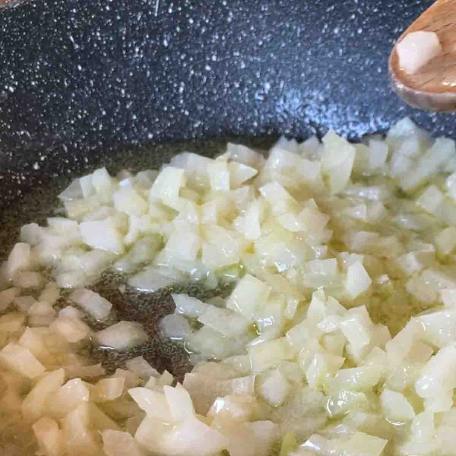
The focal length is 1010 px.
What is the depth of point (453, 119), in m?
0.242
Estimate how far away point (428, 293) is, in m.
0.211
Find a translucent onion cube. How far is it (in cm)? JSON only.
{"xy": [337, 161], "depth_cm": 23.3}
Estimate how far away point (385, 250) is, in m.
0.219
